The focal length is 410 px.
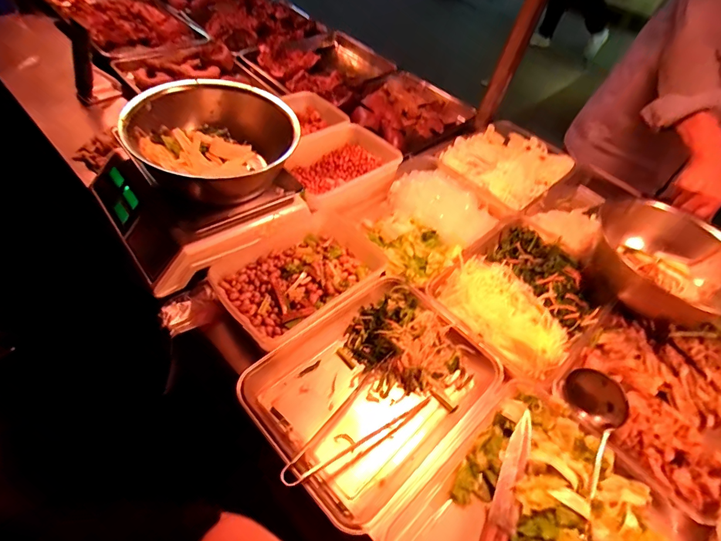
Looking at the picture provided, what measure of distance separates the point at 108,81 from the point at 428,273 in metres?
0.92

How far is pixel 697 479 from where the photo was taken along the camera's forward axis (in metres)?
0.60

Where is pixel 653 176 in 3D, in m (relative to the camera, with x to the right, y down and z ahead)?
(0.802, -0.257, 1.153)

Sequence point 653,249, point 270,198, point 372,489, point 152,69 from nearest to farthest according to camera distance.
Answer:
1. point 372,489
2. point 270,198
3. point 653,249
4. point 152,69

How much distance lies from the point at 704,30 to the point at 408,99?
636mm

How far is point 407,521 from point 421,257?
429 mm

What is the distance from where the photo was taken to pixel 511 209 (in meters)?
0.92

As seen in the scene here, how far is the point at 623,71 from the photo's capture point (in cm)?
112.3

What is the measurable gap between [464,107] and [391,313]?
0.82 m

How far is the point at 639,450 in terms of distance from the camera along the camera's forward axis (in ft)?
1.99

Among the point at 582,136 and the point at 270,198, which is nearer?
the point at 270,198

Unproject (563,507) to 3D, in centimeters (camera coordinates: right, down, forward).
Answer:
(25.8, 30.2, 53.2)

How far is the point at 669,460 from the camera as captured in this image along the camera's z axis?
605mm

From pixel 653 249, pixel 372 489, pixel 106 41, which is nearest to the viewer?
pixel 372 489

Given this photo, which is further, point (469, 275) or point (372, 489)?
point (469, 275)

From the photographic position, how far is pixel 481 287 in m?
0.77

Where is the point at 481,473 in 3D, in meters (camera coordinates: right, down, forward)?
(0.172, 0.289, 0.587)

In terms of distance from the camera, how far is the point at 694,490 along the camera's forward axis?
22.83 inches

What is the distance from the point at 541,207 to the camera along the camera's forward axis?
969mm

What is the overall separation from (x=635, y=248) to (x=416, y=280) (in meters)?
0.46

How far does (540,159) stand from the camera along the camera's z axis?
1078 millimetres

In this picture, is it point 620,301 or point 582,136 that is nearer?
point 620,301

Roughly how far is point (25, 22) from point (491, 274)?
58.26 inches
